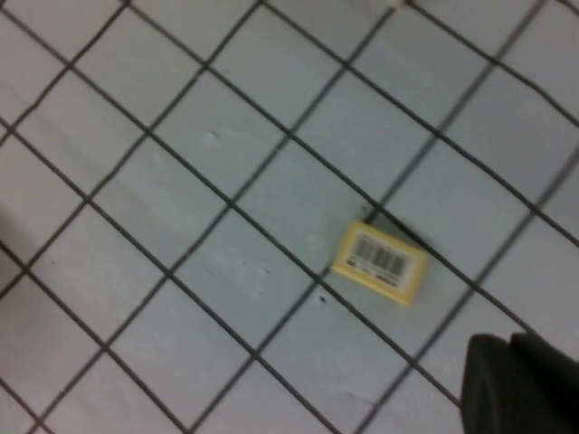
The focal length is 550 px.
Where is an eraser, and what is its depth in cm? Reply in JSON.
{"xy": [373, 258], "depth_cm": 23.9}
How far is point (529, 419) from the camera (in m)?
0.084
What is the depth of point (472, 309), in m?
0.234
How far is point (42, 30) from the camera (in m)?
0.270
